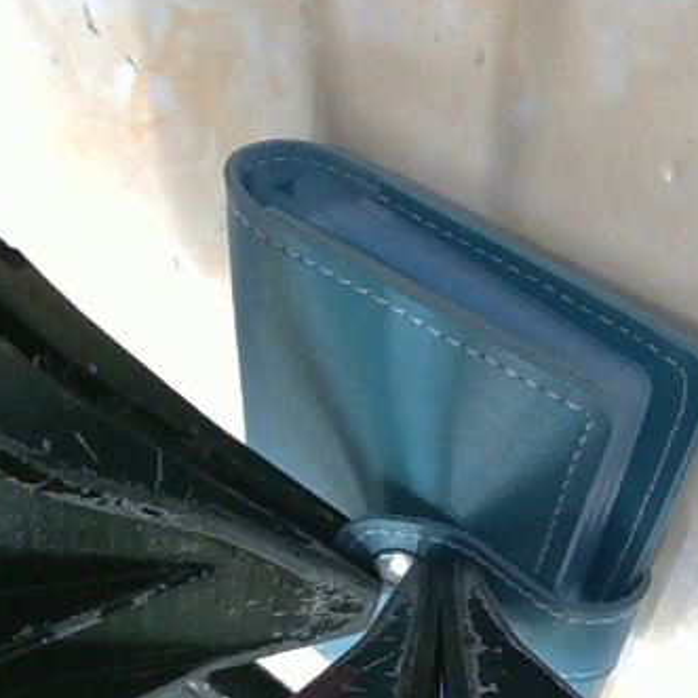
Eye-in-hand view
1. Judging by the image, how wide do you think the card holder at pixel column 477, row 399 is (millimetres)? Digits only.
75
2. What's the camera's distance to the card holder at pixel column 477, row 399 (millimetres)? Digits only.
122
